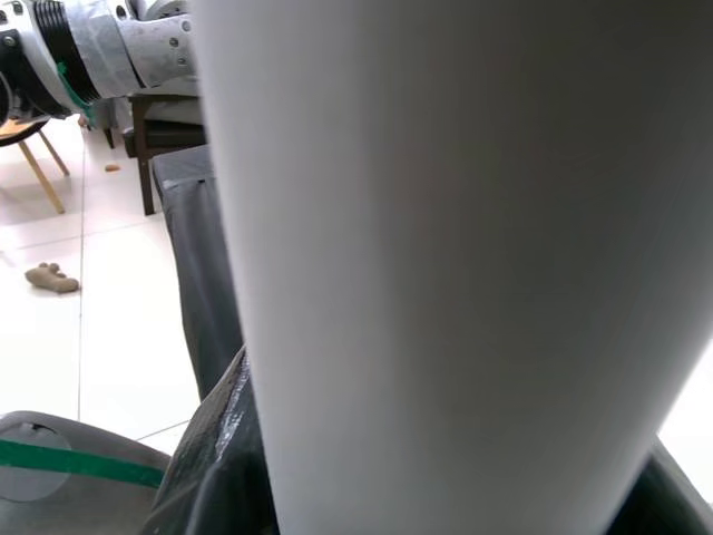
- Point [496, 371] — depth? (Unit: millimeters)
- 51 mm
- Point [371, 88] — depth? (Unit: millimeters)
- 43 mm
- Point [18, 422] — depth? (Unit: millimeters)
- 298 mm
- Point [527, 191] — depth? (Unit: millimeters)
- 43 mm
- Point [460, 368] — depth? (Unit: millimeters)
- 52 mm
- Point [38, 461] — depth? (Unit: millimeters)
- 284 mm
